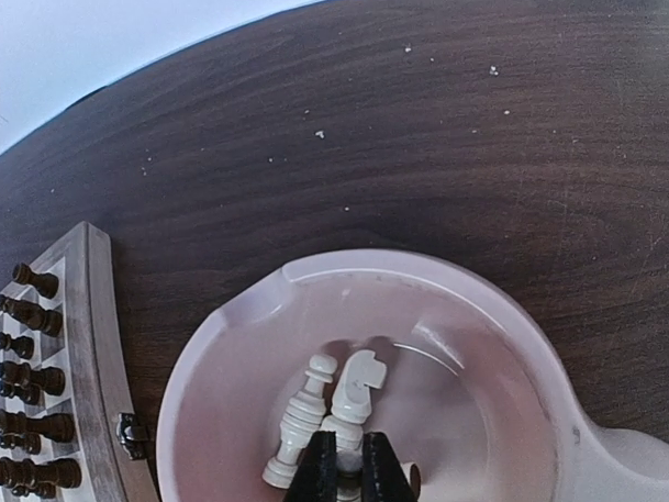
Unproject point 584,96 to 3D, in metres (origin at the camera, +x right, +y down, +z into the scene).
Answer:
(0.145, -0.090, 0.169)

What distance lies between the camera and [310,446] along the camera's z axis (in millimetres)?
82

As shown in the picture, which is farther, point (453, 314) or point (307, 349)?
point (307, 349)

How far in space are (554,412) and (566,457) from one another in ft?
0.04

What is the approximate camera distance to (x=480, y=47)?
0.20 m

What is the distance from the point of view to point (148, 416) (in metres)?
0.17

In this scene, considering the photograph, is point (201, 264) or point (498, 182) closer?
point (498, 182)

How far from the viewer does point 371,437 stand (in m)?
0.09

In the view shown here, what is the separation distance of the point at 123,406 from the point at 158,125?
0.691 ft

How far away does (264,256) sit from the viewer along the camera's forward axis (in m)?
0.19

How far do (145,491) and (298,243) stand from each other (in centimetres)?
15.4

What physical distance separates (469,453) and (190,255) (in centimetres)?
17.3

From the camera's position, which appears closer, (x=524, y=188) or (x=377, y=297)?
(x=377, y=297)

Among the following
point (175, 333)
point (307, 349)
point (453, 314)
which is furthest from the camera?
point (175, 333)

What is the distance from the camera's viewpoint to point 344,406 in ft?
0.43

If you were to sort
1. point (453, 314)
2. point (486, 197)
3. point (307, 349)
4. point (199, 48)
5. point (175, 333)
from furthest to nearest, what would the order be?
point (199, 48) > point (175, 333) > point (486, 197) > point (307, 349) > point (453, 314)

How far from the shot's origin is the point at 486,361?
0.11 meters

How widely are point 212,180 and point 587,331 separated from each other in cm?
21.7

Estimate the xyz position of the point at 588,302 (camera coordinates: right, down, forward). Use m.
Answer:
(0.108, 0.022, 0.133)

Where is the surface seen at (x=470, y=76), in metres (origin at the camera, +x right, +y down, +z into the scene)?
(0.081, -0.105, 0.196)

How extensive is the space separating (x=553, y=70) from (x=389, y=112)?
10.8 centimetres

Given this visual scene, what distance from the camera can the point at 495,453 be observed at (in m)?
0.11

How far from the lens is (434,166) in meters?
0.18
